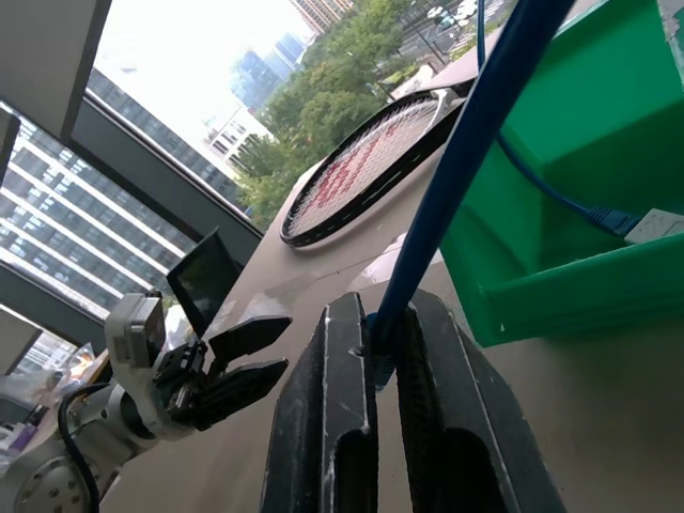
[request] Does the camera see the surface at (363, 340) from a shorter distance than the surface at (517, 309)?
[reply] Yes.
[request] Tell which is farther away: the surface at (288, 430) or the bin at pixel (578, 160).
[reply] The bin at pixel (578, 160).
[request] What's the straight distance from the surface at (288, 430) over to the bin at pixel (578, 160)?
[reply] 0.281 m.
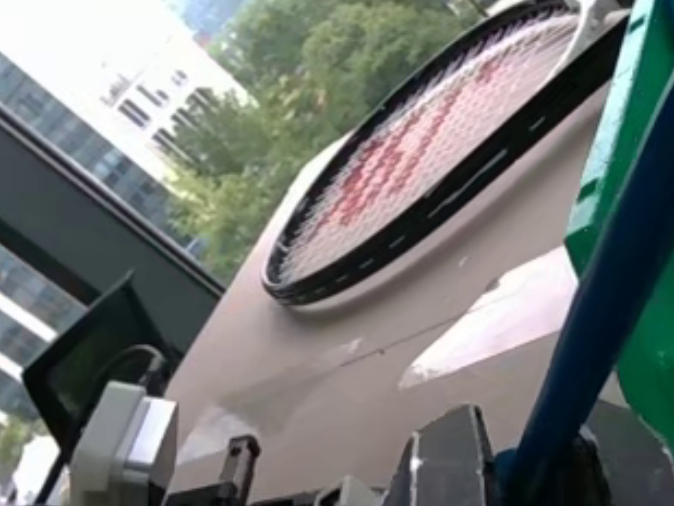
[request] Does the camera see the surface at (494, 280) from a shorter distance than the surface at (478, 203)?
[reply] Yes.
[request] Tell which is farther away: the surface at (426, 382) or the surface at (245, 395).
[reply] The surface at (245, 395).
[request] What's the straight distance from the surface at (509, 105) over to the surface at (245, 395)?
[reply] 0.267 m.
